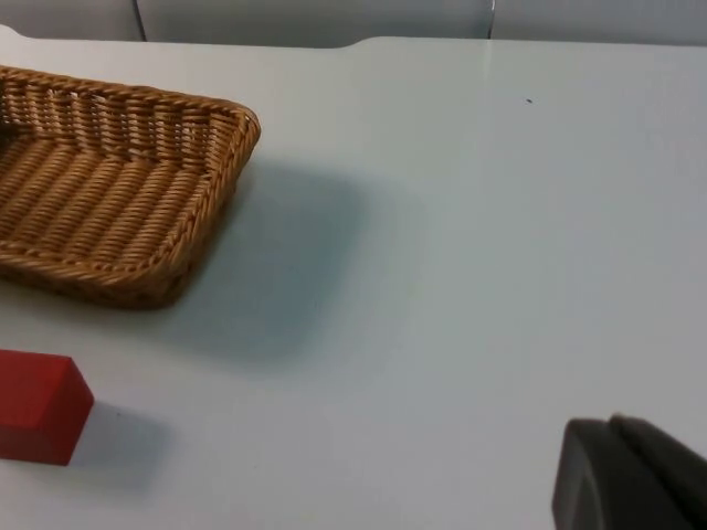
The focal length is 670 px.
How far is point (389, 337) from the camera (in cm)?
48.3
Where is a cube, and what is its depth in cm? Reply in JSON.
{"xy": [39, 403], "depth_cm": 38.9}
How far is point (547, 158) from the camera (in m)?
0.616
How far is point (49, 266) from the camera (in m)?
0.457
